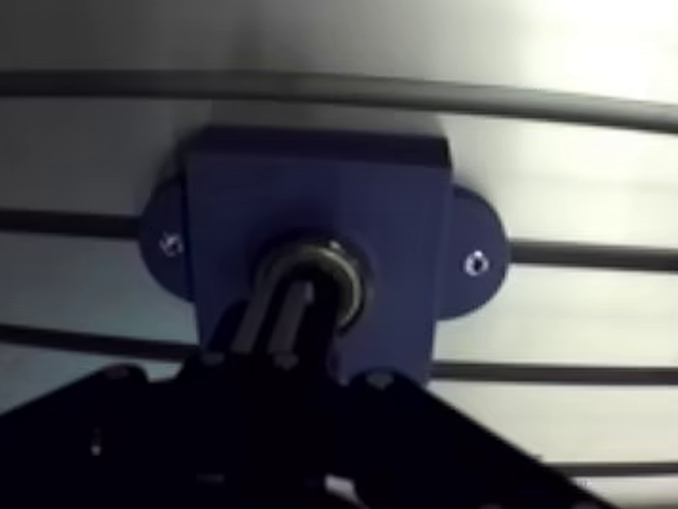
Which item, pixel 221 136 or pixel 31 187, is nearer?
pixel 221 136

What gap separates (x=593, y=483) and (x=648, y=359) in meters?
0.069

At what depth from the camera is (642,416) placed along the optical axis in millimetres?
264

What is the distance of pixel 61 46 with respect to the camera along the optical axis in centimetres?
21.2

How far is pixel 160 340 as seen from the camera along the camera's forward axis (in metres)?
0.266

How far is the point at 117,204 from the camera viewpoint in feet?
0.779

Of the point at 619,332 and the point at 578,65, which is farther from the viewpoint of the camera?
the point at 619,332

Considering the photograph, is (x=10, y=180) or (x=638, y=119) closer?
(x=638, y=119)

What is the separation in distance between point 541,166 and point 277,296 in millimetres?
98

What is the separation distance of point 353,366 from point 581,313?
82mm

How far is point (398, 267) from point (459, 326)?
0.049m

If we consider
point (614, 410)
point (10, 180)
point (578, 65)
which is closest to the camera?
point (578, 65)

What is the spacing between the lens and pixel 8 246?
24.9 centimetres

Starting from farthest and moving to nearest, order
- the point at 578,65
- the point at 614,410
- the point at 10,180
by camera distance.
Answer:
the point at 614,410
the point at 10,180
the point at 578,65

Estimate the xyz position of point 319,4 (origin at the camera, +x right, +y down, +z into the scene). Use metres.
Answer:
(-0.007, -0.071, 0.202)

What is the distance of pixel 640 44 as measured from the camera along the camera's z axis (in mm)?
198

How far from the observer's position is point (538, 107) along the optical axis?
0.711 feet

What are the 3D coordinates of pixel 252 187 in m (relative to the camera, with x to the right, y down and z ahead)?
(-0.024, -0.019, 0.204)

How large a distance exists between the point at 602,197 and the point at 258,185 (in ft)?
0.356

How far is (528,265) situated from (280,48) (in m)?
0.106

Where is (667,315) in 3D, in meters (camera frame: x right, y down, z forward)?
(0.116, 0.022, 0.241)

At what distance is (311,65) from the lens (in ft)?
0.689

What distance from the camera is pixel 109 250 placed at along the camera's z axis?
0.808 ft
